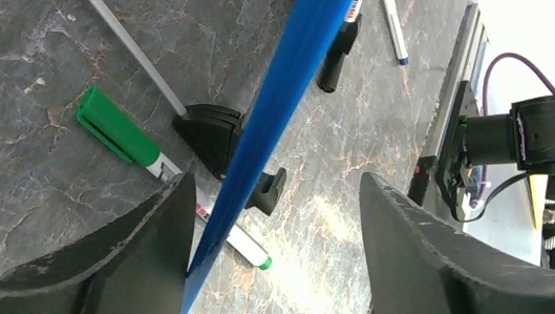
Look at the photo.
<question>Compare the depth of the spot at pixel (92, 203) and the spot at pixel (369, 167); which is closer to the camera?</question>
<answer>The spot at pixel (92, 203)</answer>
<question>How far does the camera sit from the spot at pixel (325, 234) in centimeters?</question>
<answer>~33.1 cm</answer>
<question>What distance separates the spot at pixel (102, 148) from the camera in centimeters?</question>
<answer>~19.6 cm</answer>
<question>Roughly how far is the spot at pixel (307, 290) from the spot at pixel (325, 234) in the actual scene in centimeters?</question>
<answer>~4.2 cm</answer>
<question>How far is the spot at pixel (136, 84) from me, looking through this camera in centimeters?</question>
<answer>~21.2 cm</answer>
